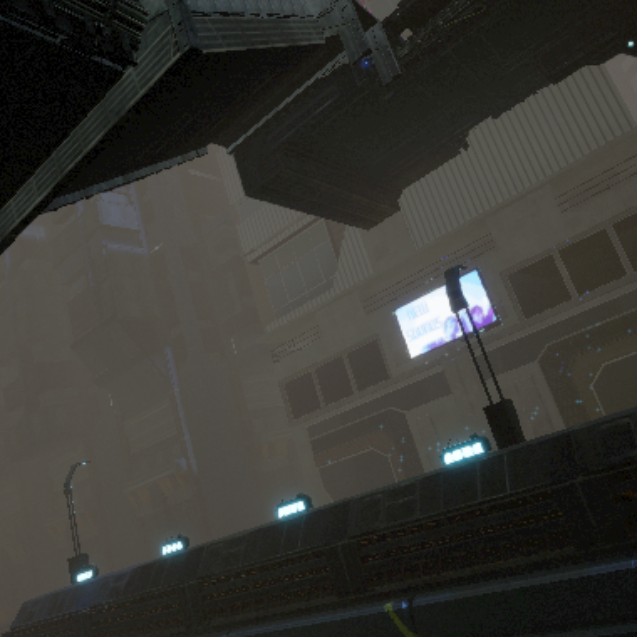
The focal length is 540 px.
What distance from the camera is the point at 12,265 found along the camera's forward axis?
5103cm

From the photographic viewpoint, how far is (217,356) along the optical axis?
41348 mm

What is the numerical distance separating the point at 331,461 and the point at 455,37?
24.9 meters

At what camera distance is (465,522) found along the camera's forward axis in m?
11.1

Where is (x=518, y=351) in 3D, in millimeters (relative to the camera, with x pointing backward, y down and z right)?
(-24796, 1543, 9653)

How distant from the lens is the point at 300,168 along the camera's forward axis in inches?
572

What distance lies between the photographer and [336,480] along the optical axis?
104ft

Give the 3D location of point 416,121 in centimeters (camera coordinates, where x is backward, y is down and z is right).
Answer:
(-1476, -562, 282)

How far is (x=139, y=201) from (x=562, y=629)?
42856 millimetres

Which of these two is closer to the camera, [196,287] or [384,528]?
[384,528]

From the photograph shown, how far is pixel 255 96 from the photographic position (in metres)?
12.2

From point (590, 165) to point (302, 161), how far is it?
15620mm

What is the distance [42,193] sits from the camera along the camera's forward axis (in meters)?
8.19

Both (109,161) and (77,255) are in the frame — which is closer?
(109,161)

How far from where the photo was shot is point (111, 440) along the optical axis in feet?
150

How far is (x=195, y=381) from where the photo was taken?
130 ft

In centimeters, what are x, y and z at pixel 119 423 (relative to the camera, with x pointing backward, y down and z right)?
(-4447, 799, -1508)

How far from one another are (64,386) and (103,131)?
45.6 m

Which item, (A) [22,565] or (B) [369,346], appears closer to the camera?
(B) [369,346]

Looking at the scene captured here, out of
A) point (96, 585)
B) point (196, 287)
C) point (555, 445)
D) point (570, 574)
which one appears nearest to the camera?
point (570, 574)

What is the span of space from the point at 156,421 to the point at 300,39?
35.5 meters

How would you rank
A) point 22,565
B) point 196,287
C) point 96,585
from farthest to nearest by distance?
point 22,565, point 196,287, point 96,585

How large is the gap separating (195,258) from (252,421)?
13.5 meters
